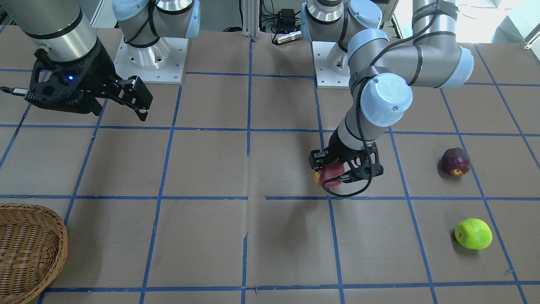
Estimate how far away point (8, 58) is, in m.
1.078
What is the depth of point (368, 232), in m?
0.821
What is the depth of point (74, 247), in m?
0.763
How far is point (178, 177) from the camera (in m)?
0.873
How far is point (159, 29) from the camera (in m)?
0.932
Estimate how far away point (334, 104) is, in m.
1.042
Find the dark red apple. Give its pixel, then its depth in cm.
(455, 161), 87.2 cm
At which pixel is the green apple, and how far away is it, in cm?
(472, 234), 76.2 cm
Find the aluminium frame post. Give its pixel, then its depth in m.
(250, 8), 1.089 m
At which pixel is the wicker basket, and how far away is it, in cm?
(33, 240), 74.8 cm
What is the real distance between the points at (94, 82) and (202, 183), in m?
0.469
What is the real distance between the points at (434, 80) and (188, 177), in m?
0.673
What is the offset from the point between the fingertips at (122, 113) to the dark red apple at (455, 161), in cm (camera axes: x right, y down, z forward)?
83.9, 10.0, 29.7
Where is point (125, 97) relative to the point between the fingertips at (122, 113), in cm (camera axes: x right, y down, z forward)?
3.9, -1.9, -6.4
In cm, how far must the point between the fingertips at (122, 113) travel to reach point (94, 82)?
13.0
